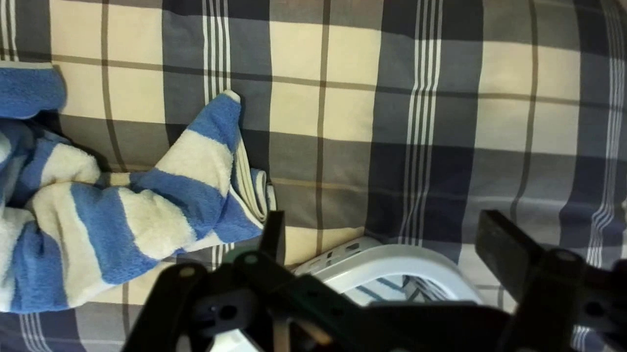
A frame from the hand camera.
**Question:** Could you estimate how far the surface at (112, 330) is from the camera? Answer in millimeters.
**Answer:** The camera is 606 mm from the surface at (112, 330).

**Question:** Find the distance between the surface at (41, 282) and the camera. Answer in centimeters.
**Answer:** Approximately 46.7 cm.

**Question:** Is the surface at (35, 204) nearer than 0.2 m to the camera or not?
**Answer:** no

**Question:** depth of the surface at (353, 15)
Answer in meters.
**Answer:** I'd say 0.504 m.

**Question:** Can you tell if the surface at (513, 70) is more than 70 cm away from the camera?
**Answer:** no

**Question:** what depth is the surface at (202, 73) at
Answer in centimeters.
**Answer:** Maybe 52.5 cm.

